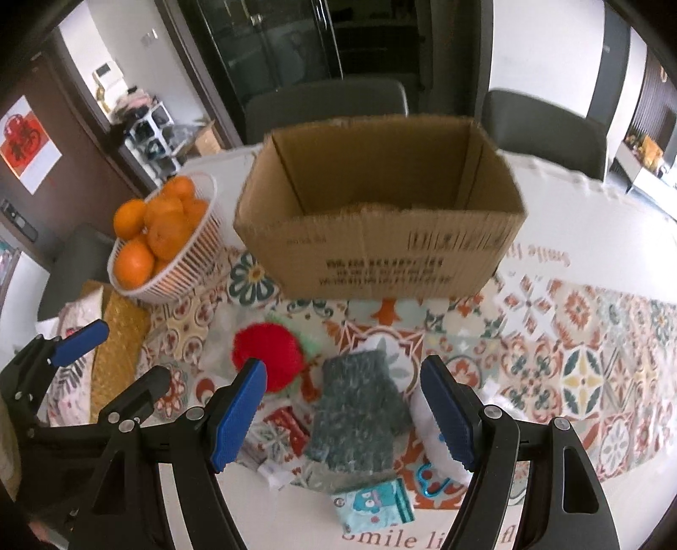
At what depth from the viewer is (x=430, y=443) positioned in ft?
0.64

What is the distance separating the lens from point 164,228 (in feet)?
0.90

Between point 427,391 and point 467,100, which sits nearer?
point 427,391

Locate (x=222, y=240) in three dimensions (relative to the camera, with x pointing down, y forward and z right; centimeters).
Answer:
(-8.3, 39.0, -19.7)

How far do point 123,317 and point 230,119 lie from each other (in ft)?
5.20

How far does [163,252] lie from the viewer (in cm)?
28.6

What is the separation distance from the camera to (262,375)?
112 millimetres

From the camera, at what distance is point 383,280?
25.5 centimetres

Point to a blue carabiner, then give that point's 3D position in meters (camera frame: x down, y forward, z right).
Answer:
[431,486], at (0.201, 0.202, 0.092)

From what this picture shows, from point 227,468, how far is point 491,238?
366 mm

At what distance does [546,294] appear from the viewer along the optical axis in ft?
0.88

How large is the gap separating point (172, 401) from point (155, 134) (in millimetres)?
1689

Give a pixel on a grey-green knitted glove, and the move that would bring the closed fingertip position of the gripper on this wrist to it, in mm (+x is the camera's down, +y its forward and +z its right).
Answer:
(360,416), offset (82, 98, 16)

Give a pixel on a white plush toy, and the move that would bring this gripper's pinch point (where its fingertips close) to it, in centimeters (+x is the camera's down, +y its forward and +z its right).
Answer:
(431, 435), offset (9.3, 6.9, 7.8)

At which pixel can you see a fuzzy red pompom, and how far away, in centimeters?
(268, 353), 23.6 centimeters

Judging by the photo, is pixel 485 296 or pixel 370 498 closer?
pixel 370 498

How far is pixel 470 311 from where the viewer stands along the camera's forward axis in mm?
280

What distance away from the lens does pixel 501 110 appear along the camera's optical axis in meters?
0.37

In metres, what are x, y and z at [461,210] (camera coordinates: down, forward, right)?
(-0.107, 0.307, 0.157)

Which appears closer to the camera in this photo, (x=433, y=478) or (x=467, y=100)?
(x=433, y=478)

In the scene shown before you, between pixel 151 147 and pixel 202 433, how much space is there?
6.349ft

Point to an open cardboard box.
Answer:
(381, 211)
